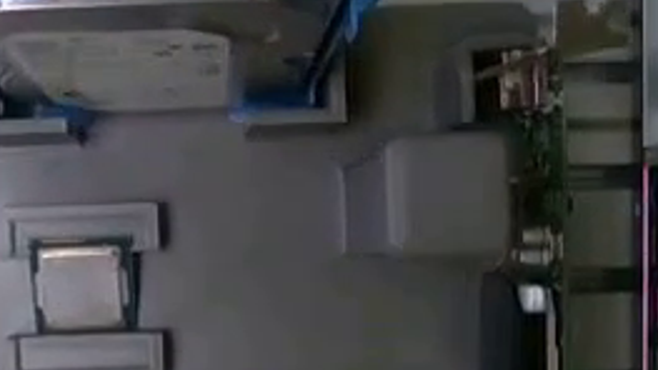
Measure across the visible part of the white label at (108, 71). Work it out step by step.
True size ≈ 6.1 cm
Opposite edges: (23, 71), (228, 71)
Size in the image = 228 - 23 = 205 px
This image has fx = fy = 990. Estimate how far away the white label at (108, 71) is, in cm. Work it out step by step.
Depth = focal length · true size / size in the image = 990 · 6.1 / 205 = 29.5 cm
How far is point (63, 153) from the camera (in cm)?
36.5
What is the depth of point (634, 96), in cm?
37.3
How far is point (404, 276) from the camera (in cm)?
36.7
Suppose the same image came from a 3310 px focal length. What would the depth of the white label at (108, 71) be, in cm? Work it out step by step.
Depth = focal length · true size / size in the image = 3310 · 6.1 / 205 = 98.5 cm
